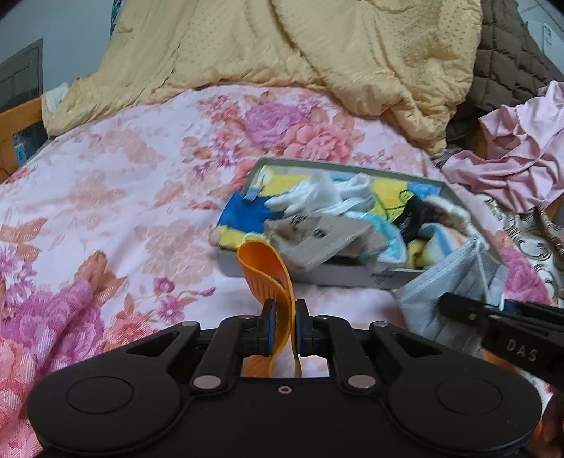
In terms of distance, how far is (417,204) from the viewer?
0.275 m

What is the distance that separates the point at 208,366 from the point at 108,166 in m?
0.376

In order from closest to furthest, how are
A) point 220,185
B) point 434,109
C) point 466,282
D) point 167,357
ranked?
1. point 167,357
2. point 466,282
3. point 220,185
4. point 434,109

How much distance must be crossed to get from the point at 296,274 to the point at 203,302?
0.097 m

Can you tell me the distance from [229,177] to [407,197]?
310 millimetres

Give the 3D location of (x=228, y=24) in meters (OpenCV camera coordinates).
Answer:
(-0.156, -0.599, 0.523)

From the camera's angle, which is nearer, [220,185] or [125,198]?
[125,198]

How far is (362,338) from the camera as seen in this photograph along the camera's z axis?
3.60 inches

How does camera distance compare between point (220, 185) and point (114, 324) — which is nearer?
point (114, 324)

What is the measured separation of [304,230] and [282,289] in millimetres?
97

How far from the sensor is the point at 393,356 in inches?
2.75

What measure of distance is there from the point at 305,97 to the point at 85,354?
1.973 ft

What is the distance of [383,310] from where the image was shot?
0.817 feet

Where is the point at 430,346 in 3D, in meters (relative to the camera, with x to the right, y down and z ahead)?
(0.048, 0.034, 0.074)

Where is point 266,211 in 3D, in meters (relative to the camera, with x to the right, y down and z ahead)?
(-0.027, -0.045, 0.374)

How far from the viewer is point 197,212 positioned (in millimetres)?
332

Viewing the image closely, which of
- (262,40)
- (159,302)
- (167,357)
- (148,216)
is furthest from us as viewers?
(262,40)

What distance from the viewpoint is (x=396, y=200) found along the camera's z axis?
0.421 m

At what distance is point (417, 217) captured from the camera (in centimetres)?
26.6

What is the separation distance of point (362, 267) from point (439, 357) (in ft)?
0.603

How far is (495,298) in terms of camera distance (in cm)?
14.3

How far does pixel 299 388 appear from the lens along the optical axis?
0.059 meters

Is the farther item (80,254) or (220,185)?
(220,185)
